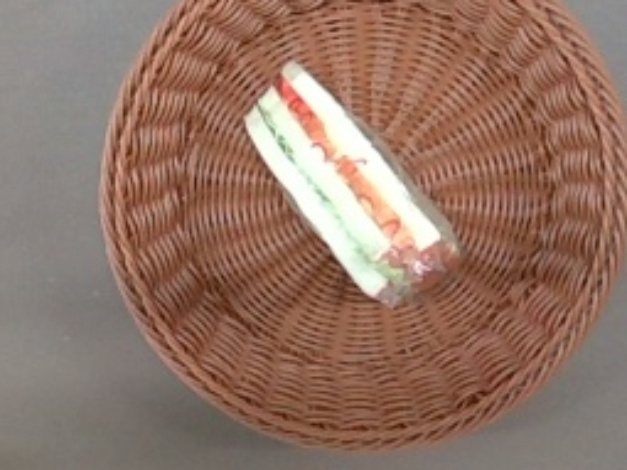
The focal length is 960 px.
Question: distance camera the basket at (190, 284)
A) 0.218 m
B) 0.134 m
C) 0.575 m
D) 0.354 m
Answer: C) 0.575 m

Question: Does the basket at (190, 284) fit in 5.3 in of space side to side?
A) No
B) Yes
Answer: A) No

